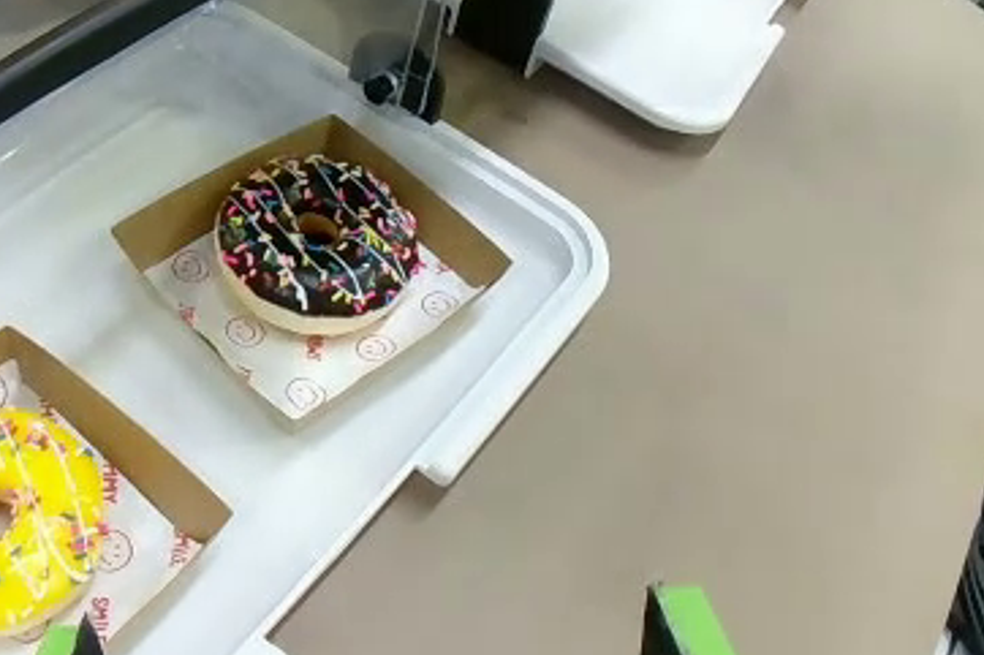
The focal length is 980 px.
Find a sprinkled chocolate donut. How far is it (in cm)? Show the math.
Position in the image: (313, 235)
Endpoints: (249, 175), (385, 312)
Apparent size = √((385 - 249)² + (312 - 175)²) = 193 px
Real size ≈ 9.1 cm
Distance = focal length · real size / apparent size = 980 · 9.1 / 193 = 46.2 cm
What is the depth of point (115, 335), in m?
0.440
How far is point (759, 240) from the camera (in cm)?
55.5
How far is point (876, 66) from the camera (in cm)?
70.3
